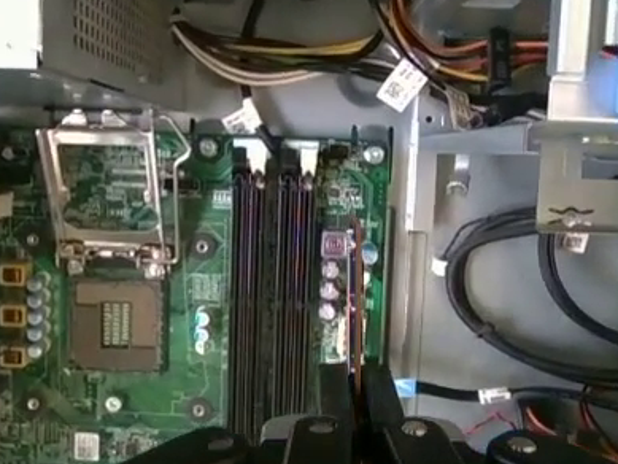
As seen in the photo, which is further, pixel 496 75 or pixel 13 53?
pixel 496 75

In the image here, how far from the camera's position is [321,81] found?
276mm

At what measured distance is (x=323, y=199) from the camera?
273 millimetres

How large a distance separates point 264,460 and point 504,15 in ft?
0.60

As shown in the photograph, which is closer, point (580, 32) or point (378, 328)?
point (580, 32)

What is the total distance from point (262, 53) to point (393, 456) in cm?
19.5

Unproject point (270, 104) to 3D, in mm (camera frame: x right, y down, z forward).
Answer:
(-17, -57, 276)

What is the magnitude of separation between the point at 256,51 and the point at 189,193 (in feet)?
0.22

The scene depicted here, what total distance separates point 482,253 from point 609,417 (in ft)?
0.32

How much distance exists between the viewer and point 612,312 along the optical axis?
0.974 feet

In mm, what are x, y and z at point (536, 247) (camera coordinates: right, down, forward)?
(106, 7, 292)

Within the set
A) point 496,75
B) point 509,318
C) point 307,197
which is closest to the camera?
point 496,75

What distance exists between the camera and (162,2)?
232 millimetres

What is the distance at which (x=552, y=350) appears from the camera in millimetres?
301

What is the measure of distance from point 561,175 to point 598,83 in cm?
11.0

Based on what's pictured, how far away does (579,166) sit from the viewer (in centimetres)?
23.0

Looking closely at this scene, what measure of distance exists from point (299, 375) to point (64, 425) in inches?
4.31

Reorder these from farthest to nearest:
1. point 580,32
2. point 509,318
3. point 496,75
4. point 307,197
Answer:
point 509,318, point 307,197, point 496,75, point 580,32

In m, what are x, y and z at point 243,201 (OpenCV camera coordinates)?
(-0.028, -0.013, 0.268)

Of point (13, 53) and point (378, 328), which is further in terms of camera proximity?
point (378, 328)

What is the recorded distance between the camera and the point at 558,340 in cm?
30.0

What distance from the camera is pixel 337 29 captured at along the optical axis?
0.27m

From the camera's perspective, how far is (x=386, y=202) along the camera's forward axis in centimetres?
27.5
